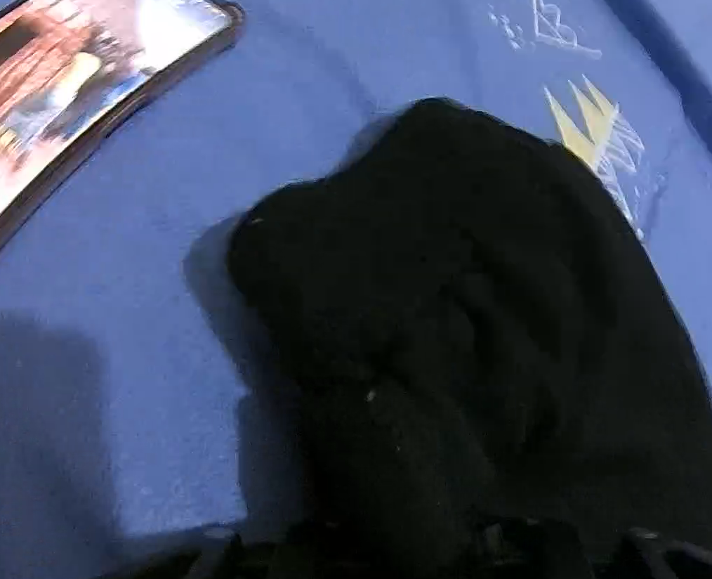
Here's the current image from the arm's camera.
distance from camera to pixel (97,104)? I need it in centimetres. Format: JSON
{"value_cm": 13.5}
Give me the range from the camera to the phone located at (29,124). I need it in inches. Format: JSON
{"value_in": 4.9}
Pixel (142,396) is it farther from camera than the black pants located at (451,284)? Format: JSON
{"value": false}
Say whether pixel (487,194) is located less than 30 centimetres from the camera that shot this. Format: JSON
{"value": true}
